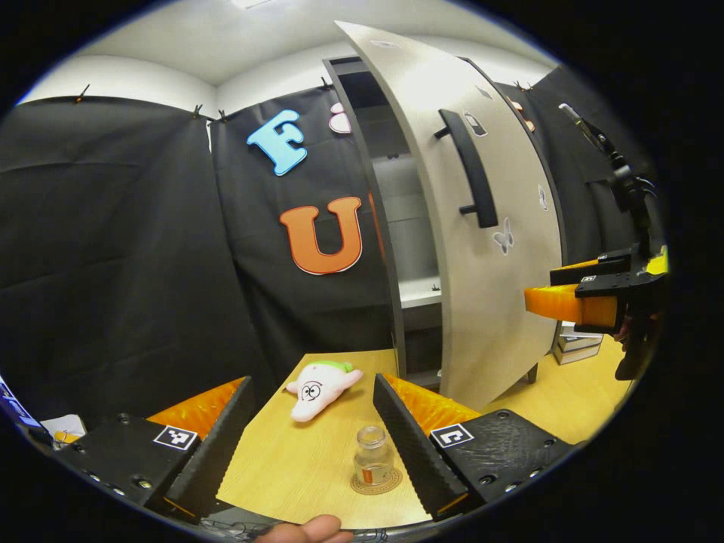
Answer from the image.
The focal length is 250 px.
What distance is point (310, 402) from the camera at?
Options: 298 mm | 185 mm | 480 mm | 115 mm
480 mm
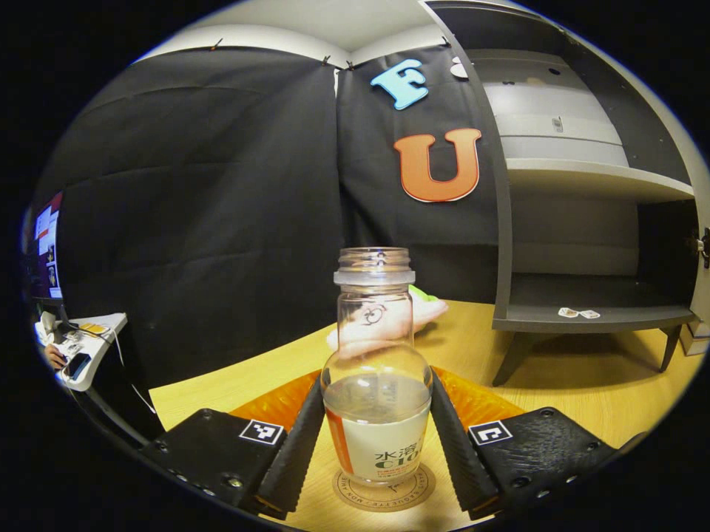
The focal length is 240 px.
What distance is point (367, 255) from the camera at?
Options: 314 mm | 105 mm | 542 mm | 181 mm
105 mm
